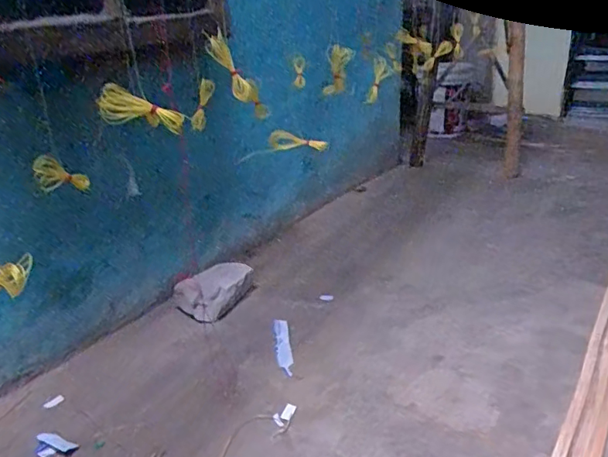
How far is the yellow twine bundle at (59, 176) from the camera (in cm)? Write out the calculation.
Endpoints: (34, 160), (88, 189)
Real size ≈ 8.9 cm
Size in the image = √((88 - 34)² + (189 - 160)²) = 61 px
Focal length ≈ 510 px
Depth = focal length · real size / size in the image = 510 · 8.9 / 61 = 74.4 cm
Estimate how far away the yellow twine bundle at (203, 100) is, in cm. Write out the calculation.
Endpoints: (209, 79), (196, 131)
Real size ≈ 10.0 cm
Size in the image = √((209 - 196)² + (131 - 79)²) = 54 px
Depth = focal length · real size / size in the image = 510 · 10.0 / 54 = 94.4 cm
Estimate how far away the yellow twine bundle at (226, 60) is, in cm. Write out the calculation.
Endpoints: (205, 32), (244, 102)
Real size ≈ 11.0 cm
Size in the image = √((244 - 205)² + (102 - 32)²) = 80 px
Depth = focal length · real size / size in the image = 510 · 11.0 / 80 = 70.1 cm
